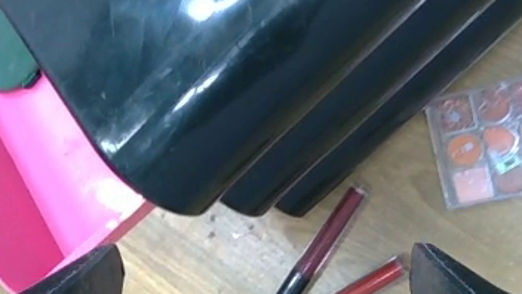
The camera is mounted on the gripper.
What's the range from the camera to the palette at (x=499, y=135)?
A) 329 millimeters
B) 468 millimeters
A) 329 millimeters
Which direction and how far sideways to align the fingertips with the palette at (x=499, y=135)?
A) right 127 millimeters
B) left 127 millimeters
A) right 127 millimeters
